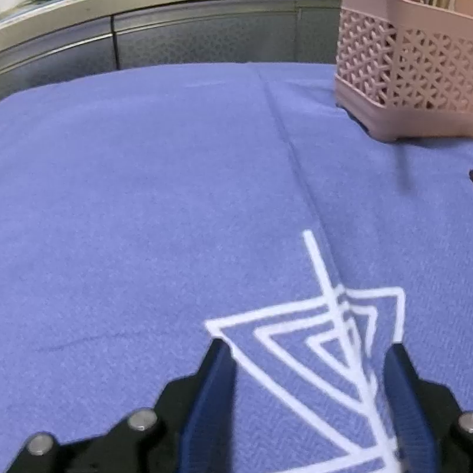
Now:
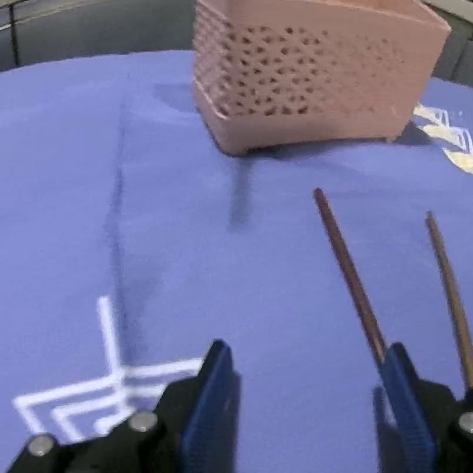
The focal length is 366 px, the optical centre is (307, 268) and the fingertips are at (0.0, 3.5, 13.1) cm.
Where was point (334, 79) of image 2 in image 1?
[466, 82]
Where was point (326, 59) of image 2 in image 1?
[461, 63]
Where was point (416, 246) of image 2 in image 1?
out of view
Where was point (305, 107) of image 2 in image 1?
[444, 104]
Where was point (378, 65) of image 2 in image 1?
out of view
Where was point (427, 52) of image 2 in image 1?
out of view
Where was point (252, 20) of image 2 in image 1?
[409, 23]
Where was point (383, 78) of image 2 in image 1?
out of view
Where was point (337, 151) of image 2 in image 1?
[465, 145]
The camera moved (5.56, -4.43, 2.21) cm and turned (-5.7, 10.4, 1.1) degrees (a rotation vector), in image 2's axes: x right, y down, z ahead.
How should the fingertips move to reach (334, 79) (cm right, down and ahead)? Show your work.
Match in image 1: (466, 82)
Lens distortion: too large to triangulate
Depth by eye ≈ 20.4 cm
Right of the camera ≈ 1.7 cm
Down from the camera ≈ -11.7 cm
From the fingertips = (right, down, depth) − fingertips = (1.7, -11.7, 20.4) − (0.0, 3.5, 13.1) = (1.7, -15.2, 7.3) cm
Between the fingers? no
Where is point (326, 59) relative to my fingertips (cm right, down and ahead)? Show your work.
Match in image 1: (461, 63)
Lens distortion: too large to triangulate
Depth by eye ≈ 18.9 cm
Right of the camera ≈ 1.1 cm
Down from the camera ≈ -12.3 cm
From the fingertips = (right, down, depth) − fingertips = (1.1, -12.3, 18.9) − (0.0, 3.5, 13.1) = (1.1, -15.8, 5.8) cm
Between the fingers? no
